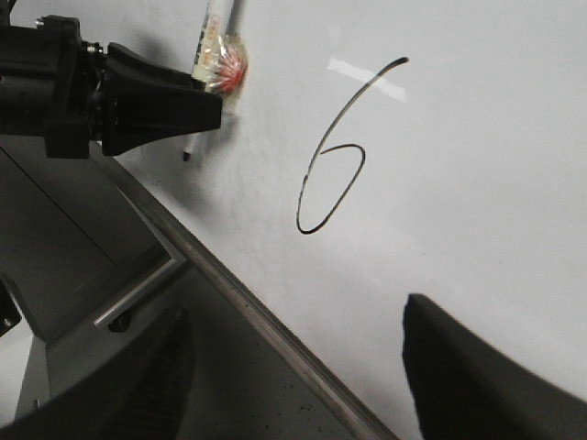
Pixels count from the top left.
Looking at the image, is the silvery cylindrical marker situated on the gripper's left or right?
Left.
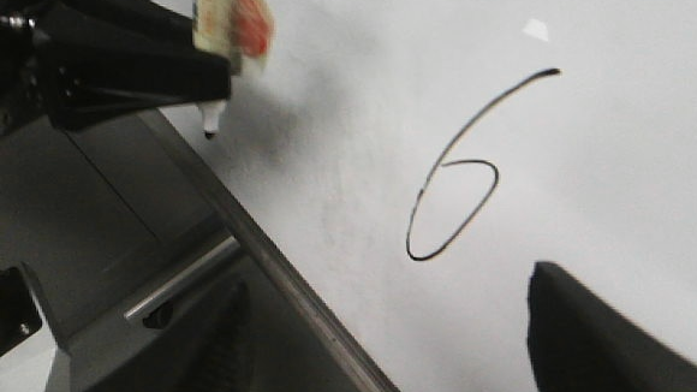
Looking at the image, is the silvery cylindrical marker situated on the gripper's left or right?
Left.
